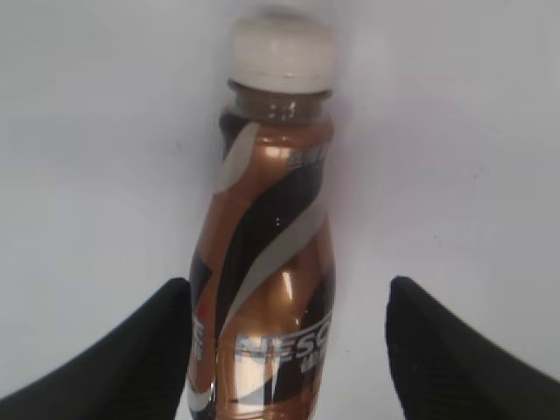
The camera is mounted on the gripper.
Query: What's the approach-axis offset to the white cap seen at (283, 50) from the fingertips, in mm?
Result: 26
